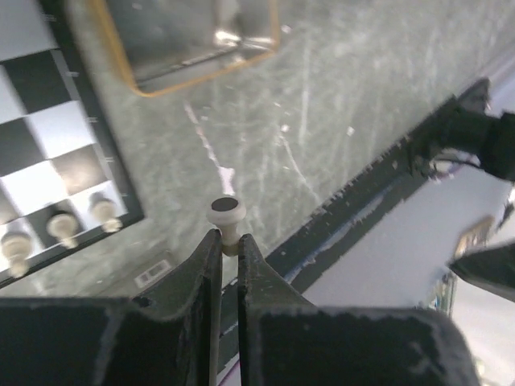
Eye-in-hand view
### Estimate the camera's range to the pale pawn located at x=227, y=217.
13.1 cm from the camera.

